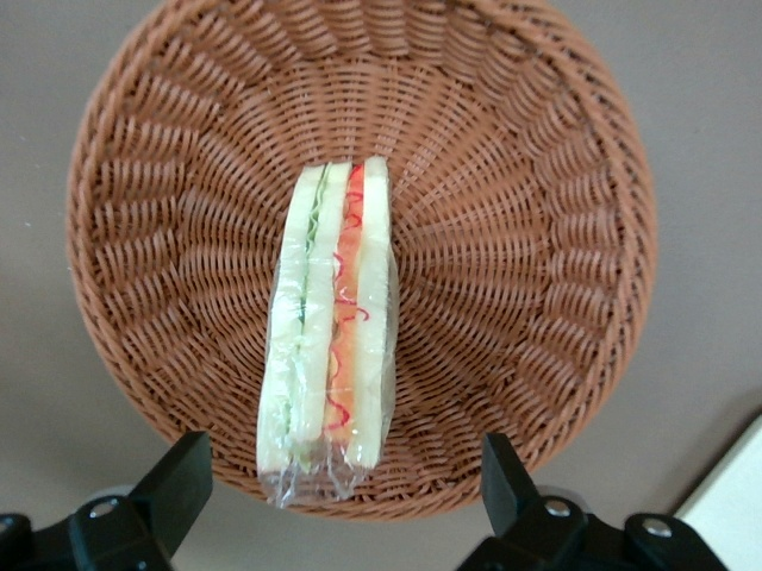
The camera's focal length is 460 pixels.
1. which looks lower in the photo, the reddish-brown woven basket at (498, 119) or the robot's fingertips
the robot's fingertips
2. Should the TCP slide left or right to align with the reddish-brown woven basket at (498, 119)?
right
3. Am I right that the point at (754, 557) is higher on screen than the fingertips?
no
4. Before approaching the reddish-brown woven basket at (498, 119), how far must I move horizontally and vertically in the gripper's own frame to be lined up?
7.4 cm to the right and 12.9 cm up
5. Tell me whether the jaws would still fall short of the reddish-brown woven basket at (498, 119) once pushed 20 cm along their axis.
no
